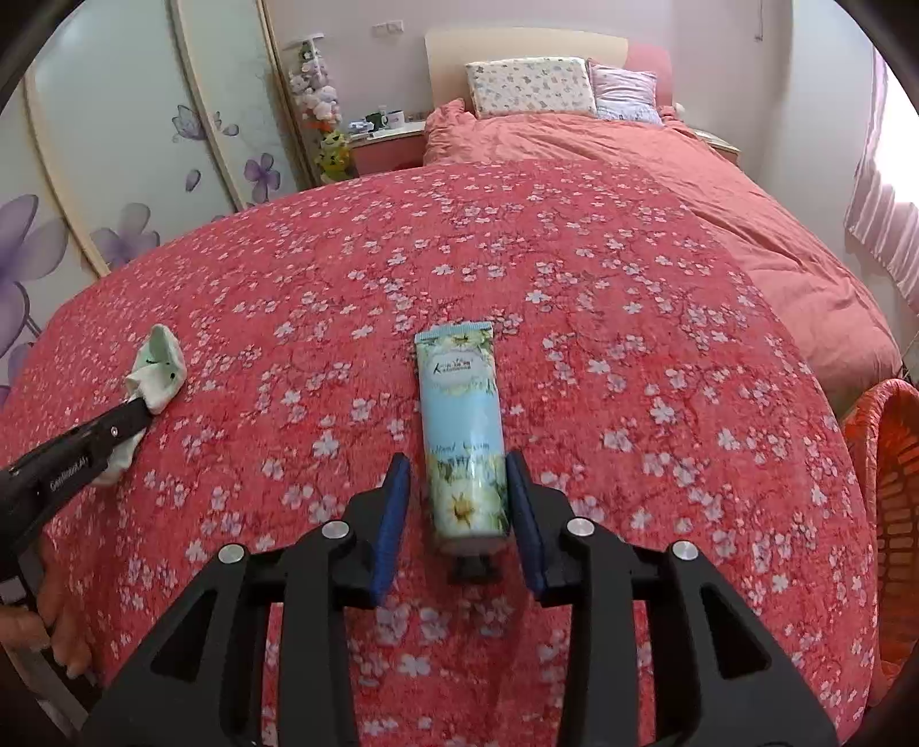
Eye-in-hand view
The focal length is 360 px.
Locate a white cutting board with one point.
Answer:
not in frame
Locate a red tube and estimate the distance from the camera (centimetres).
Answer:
no red tube in view
At which pixel can you see a hand cream tube, and how far away, in centimetres?
Answer:
(x=463, y=426), 11.2cm
